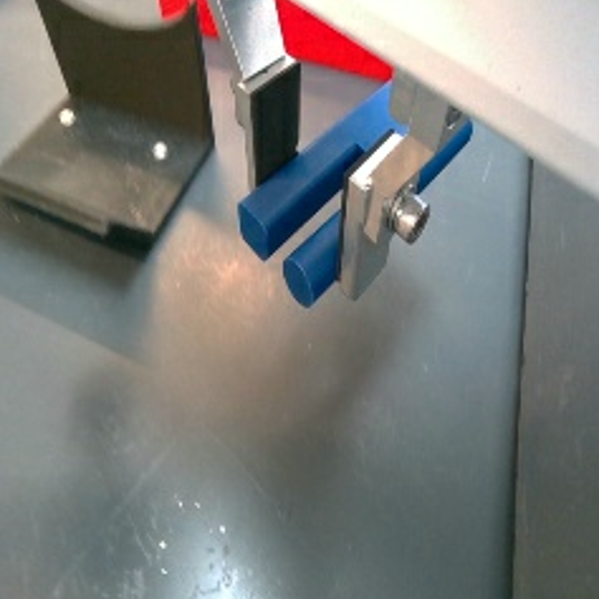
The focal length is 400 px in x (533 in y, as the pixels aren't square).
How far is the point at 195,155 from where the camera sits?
0.859 feet

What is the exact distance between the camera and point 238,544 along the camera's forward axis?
0.522 ft

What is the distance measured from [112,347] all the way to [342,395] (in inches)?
4.65

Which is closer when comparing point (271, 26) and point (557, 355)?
point (271, 26)

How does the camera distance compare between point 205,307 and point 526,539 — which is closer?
point 526,539

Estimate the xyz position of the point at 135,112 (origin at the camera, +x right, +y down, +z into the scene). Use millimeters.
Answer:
(-116, -99, 277)

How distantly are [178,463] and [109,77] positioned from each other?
20.7cm

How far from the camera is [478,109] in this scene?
6.5 centimetres

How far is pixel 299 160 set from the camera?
15.1 cm

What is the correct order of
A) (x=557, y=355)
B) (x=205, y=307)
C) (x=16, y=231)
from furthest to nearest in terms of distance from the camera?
1. (x=16, y=231)
2. (x=205, y=307)
3. (x=557, y=355)

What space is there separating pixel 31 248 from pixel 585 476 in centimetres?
28.8

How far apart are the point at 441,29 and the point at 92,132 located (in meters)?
0.270

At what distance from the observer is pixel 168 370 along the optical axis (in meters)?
0.195

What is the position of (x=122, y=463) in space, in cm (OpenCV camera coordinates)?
(-7.9, 5.5, 17.3)

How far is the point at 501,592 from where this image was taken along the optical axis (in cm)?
15.3

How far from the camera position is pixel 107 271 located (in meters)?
0.223

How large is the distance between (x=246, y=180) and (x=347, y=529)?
0.173 meters

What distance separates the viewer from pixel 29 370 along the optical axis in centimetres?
19.3

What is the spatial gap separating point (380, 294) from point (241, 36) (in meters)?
0.131

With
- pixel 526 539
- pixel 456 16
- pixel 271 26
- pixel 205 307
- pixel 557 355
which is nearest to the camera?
pixel 456 16

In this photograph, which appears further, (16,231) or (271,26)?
(16,231)

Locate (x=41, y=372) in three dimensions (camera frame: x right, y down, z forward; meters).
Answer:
(-0.128, 0.027, 0.193)

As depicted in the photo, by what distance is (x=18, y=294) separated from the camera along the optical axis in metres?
0.214
